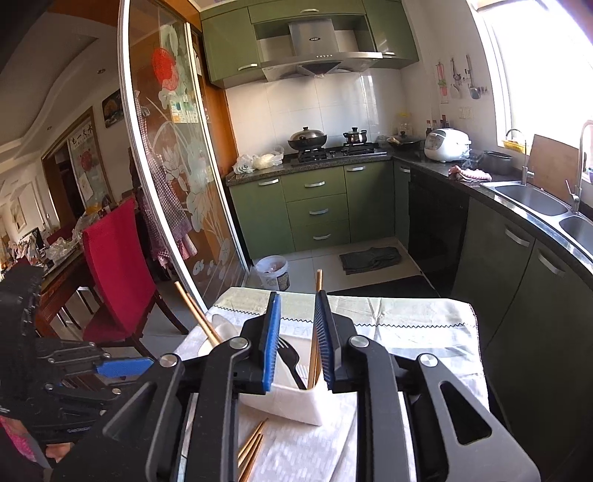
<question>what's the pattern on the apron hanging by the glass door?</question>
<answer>It has a small checked pattern.</answer>
<question>What distance is the point at pixel <297, 404> from the camera at?</question>
<answer>0.7 ft.</answer>
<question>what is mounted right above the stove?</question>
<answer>a range hood</answer>
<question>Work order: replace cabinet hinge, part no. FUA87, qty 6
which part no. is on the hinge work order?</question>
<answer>FUA87</answer>
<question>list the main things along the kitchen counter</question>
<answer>stove with pots, rice cooker, cutting board, double sink</answer>
